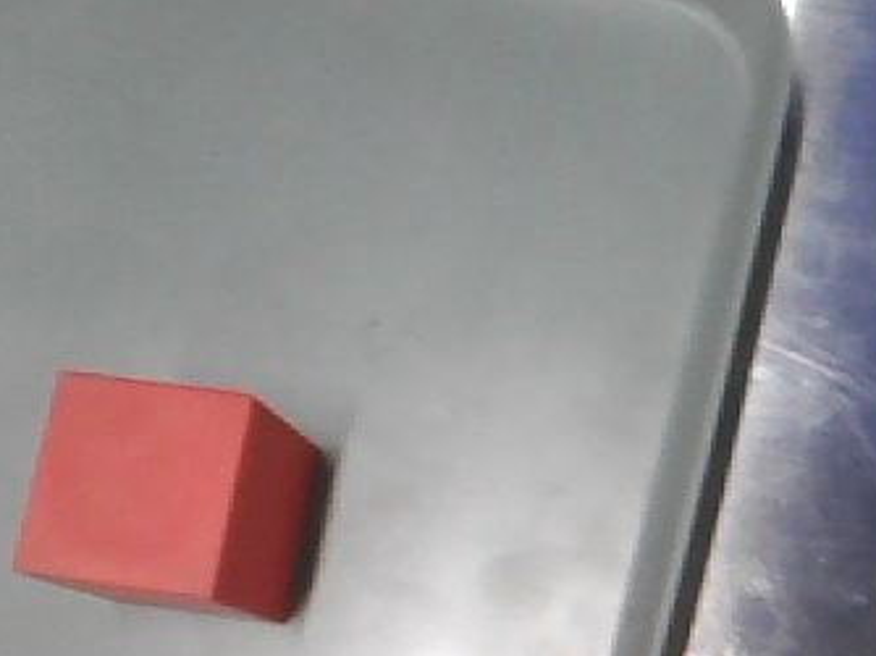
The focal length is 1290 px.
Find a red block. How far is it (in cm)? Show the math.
Location: (174, 489)
Edges: (37, 472), (307, 516)
Size in the image = √((307 − 37)² + (516 − 472)²) = 274 px
Actual size ≈ 4.8 cm
Distance from the camera = focal length × actual size / size in the image = 1290 × 4.8 / 274 = 22.6 cm
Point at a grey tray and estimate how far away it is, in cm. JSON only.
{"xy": [418, 192], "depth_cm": 26.3}
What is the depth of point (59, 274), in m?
0.272
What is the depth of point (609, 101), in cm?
26.2
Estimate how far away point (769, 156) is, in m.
0.238
